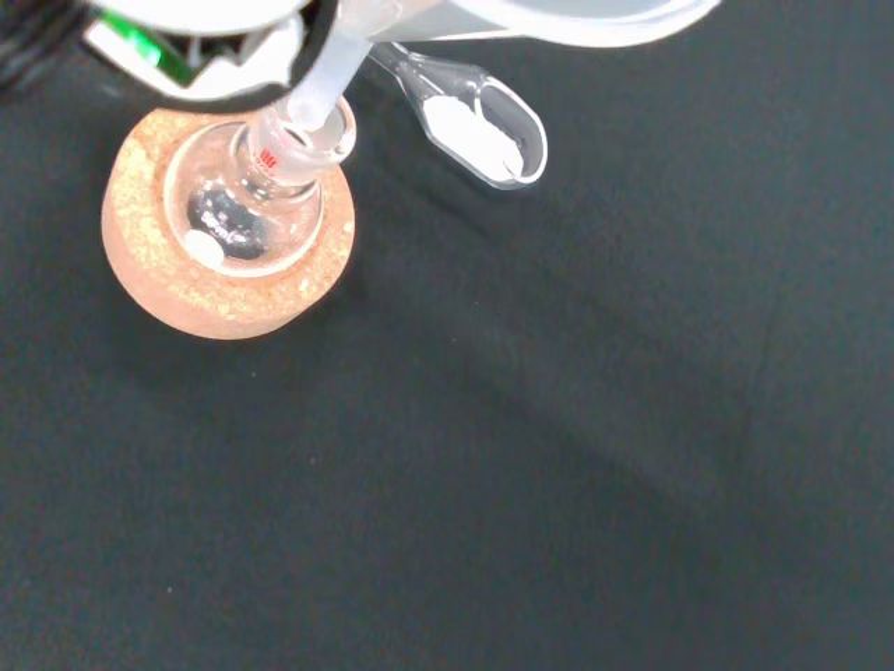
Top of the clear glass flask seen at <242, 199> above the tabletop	3.9 inches
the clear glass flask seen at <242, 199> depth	10.1 inches
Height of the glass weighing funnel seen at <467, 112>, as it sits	0.7 inches
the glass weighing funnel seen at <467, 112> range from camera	14.0 inches
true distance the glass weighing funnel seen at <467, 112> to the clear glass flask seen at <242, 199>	5.2 inches
